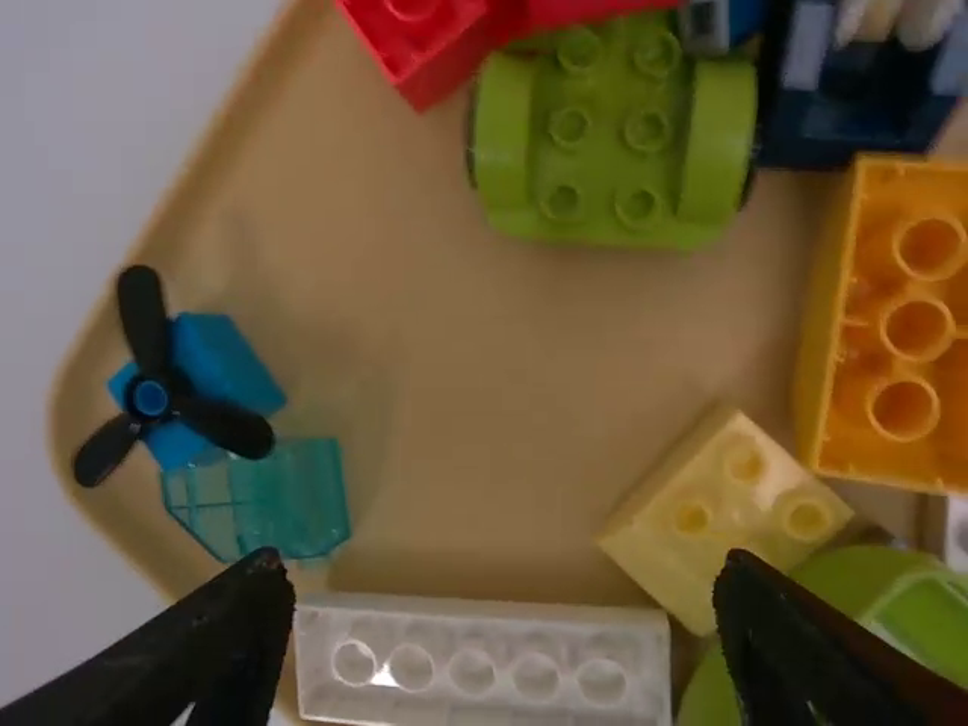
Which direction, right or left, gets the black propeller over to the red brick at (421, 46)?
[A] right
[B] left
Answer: [A]
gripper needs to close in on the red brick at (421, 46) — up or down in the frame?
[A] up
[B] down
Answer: [A]
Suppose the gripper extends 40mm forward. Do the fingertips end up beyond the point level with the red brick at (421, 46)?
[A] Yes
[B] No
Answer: [B]
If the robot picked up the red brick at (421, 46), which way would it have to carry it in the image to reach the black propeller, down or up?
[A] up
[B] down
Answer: [B]
